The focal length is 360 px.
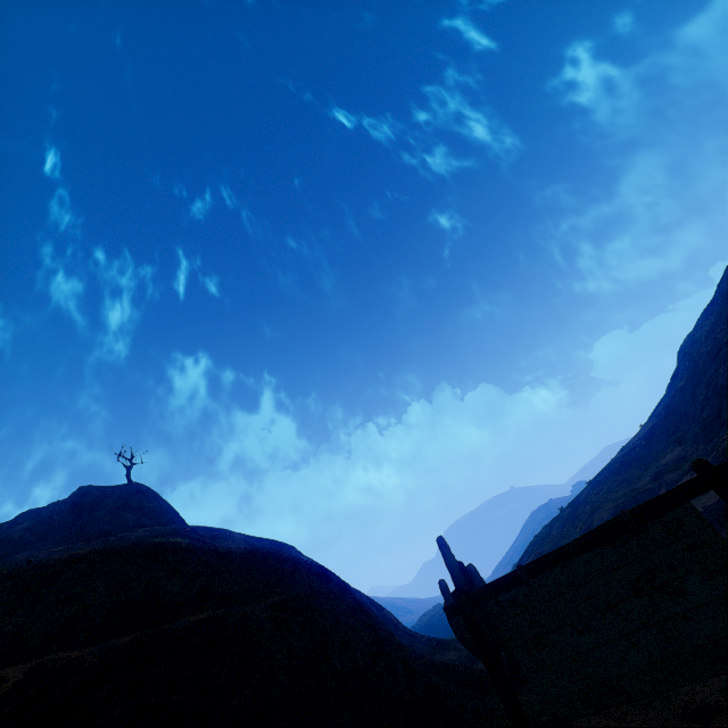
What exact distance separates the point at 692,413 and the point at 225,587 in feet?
119

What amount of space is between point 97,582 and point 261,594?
12.5 ft

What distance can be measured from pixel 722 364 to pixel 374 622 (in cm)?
3047

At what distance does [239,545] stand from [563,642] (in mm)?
24426

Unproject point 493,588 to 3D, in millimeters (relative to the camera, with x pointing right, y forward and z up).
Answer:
(1510, 4258, -2628)

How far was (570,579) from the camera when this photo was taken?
12.6 feet

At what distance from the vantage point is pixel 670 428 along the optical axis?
32.3m

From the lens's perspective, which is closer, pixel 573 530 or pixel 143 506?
pixel 143 506

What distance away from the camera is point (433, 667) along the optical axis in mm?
11055

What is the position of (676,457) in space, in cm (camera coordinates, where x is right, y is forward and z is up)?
(2165, 2523, -651)

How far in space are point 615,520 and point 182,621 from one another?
23.8ft

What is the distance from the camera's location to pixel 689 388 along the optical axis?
31688 mm

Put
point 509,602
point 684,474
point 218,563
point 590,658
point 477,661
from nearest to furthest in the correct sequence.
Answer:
1. point 590,658
2. point 509,602
3. point 218,563
4. point 477,661
5. point 684,474

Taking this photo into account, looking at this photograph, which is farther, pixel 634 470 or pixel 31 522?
pixel 634 470

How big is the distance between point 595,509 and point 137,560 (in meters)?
33.4

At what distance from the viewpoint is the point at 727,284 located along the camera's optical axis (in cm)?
3462

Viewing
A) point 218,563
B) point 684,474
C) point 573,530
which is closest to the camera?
point 218,563

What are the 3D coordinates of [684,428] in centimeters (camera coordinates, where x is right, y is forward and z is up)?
(2618, 2977, -526)

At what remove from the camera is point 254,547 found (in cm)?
1123

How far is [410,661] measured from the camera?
29.5 feet

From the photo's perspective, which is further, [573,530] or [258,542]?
[573,530]

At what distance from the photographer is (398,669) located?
8.35 m

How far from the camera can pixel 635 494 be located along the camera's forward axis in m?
25.5
